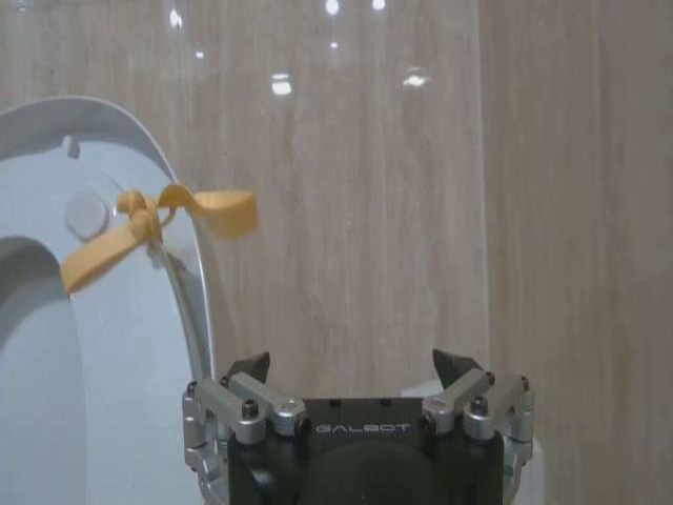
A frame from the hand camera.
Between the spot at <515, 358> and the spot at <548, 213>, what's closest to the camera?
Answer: The spot at <548, 213>.
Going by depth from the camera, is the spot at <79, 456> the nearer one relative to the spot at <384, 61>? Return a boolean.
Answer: True
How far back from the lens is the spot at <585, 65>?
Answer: ~11.7 inches.
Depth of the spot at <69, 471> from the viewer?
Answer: ~10.5 inches.
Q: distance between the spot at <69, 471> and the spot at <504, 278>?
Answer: ~19.1 inches.
